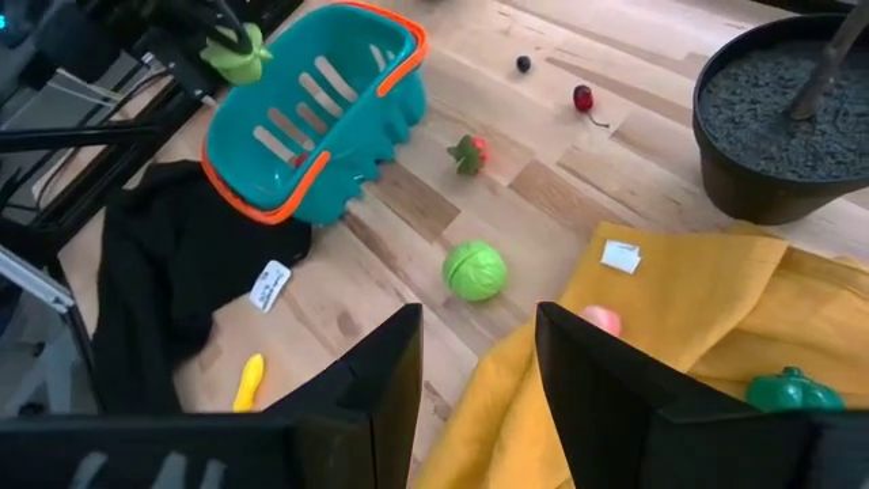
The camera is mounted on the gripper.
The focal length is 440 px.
Input: If a radar at the camera scanned the scene, which of the dark berry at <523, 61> or the green pepper at <785, 391> would give the shorter echo delay?
Output: the green pepper
Input: A card covers exactly one half of the image, left or right. Which half must it be if the green pepper at <785, 391> is hidden?
Output: right
Input: From the camera's view, a person staring at the green pepper at <785, 391> hears 'look at the dark berry'. Which way do they turn, left or right?
Output: left
Input: Would the green pepper at <785, 391> take up more of the picture if it were relocated to the dark berry's position?
Output: no
